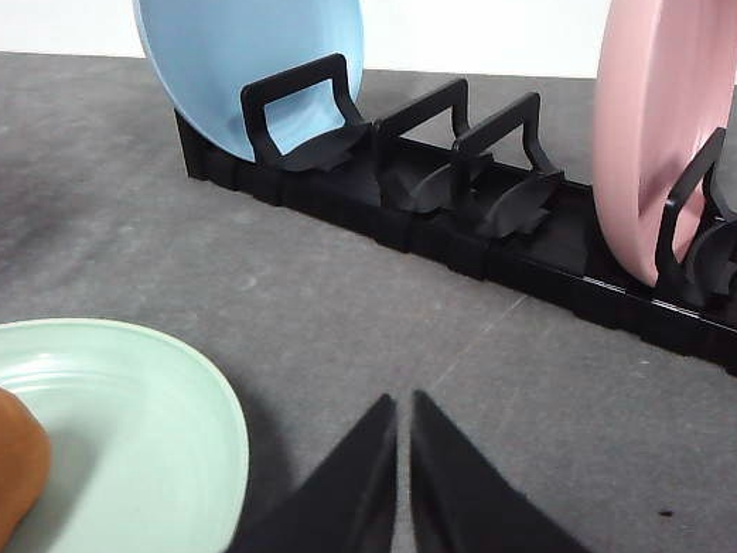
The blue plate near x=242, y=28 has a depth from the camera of 47 centimeters.
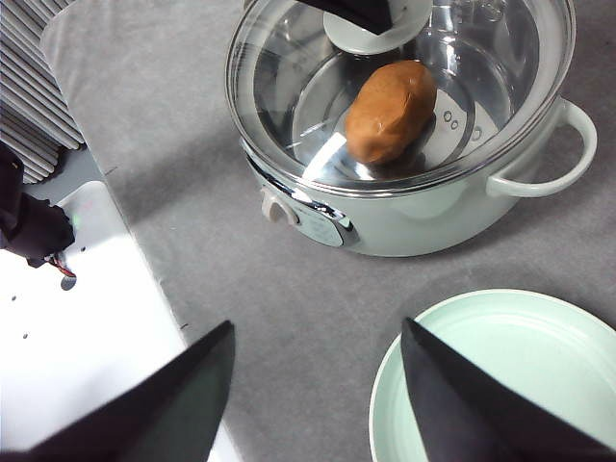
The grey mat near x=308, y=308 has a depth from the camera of 39 centimeters.
